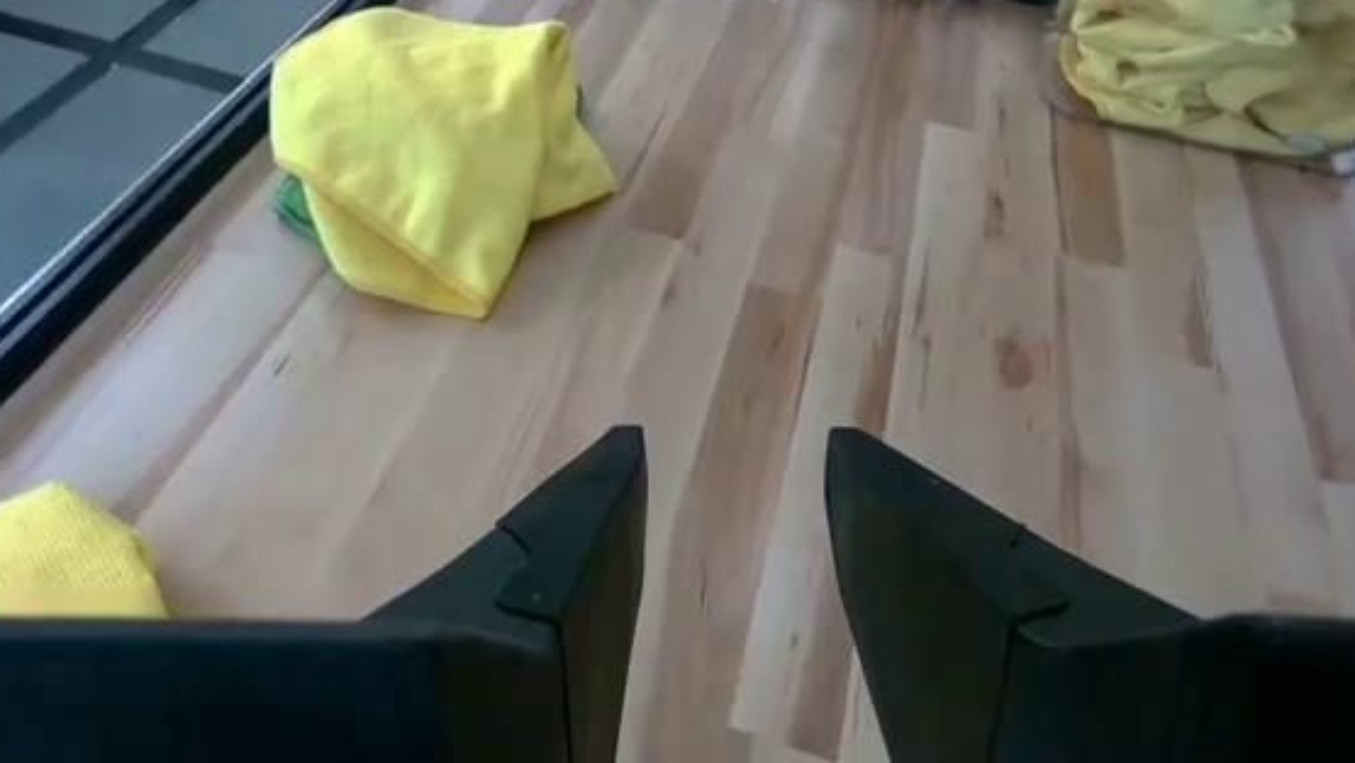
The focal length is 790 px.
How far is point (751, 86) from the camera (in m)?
0.572
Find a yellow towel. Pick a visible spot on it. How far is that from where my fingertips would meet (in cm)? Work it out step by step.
Where the fingertips would meet: pixel (746, 469), depth ≈ 11.0 cm
Yellow towel: pixel (432, 140), depth ≈ 41.3 cm
Forward = object depth - fingertip depth = 41.3 - 11.0 = 30.3 cm
Right of the fingertips ≈ -13.6 cm
Down from the fingertips ≈ -11.9 cm
Total distance = √(forward² + right² + down²) = √(30.3² + (-13.6)² + (-11.9)²) = 35.3 cm
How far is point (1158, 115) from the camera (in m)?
0.560
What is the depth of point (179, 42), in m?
1.976
